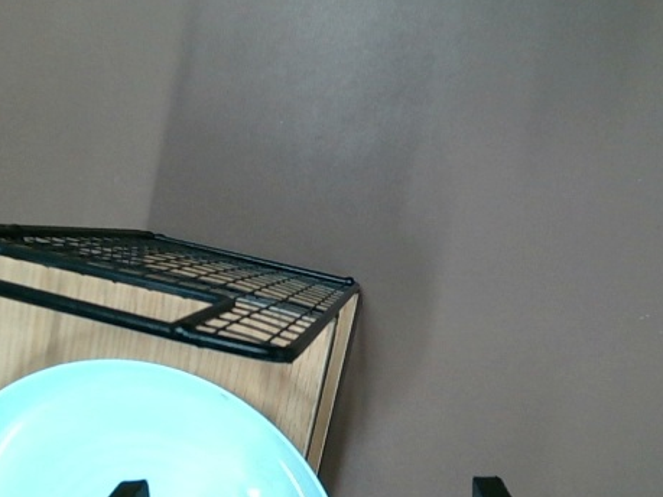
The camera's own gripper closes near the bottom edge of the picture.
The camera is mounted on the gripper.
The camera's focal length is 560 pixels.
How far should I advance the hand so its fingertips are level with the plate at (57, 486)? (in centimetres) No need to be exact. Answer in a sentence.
The along-axis distance from the fingertips to the plate at (57, 486) works out to 6 cm.
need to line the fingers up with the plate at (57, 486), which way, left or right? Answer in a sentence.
Aligning the TCP with the plate at (57, 486) requires a shift to the left.
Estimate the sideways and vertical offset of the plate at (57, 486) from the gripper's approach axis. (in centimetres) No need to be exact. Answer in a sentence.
The in-plane displacement from the gripper axis to the plate at (57, 486) amounts to 11 cm to the left and 3 cm down.
